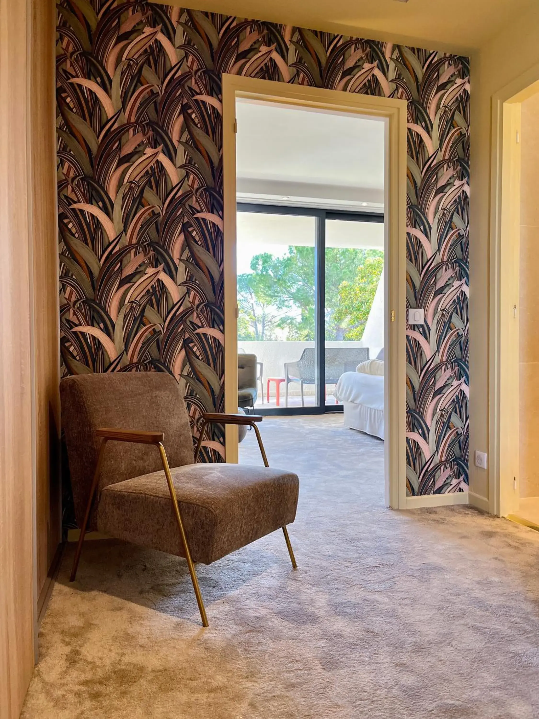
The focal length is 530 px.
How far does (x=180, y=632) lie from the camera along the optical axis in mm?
1788

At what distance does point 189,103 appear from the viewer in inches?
109

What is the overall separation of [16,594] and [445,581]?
1601 mm

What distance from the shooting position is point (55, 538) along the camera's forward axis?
2.40 m

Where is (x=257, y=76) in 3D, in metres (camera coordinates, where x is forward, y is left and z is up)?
(2.88, 0.07, 1.53)

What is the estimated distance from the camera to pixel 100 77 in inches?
104

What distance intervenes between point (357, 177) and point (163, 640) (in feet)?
19.6

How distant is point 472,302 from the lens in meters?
3.26

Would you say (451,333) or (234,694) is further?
(451,333)

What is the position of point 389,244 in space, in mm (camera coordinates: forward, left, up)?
(3154, -710, 680)

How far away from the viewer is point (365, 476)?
3906 millimetres

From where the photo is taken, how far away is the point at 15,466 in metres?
1.38

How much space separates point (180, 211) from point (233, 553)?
172 centimetres

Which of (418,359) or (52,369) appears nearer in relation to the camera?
(52,369)

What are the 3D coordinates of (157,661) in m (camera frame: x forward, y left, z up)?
(1.61, 0.34, -0.91)

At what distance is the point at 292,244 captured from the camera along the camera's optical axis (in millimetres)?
7129

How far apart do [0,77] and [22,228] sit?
1.42 feet

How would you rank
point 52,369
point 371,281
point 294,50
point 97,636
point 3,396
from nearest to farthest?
point 3,396 < point 97,636 < point 52,369 < point 294,50 < point 371,281

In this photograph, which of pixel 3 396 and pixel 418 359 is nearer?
pixel 3 396

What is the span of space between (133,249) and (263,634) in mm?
1873

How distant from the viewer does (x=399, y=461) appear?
10.4 feet

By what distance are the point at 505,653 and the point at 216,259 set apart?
83.4 inches

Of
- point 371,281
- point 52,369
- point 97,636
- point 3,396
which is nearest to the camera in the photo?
point 3,396
